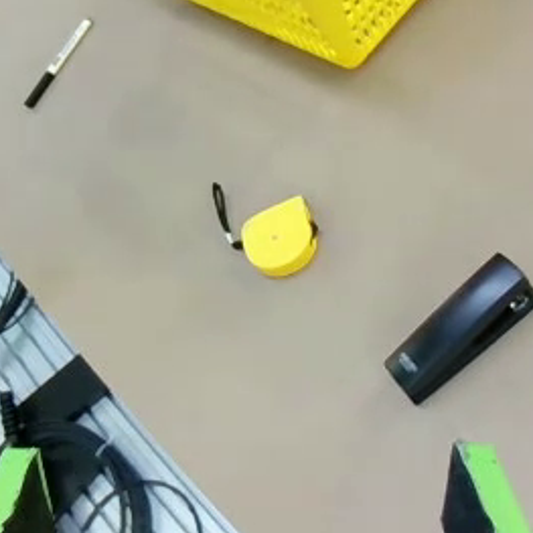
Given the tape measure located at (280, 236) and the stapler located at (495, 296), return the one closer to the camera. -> the stapler
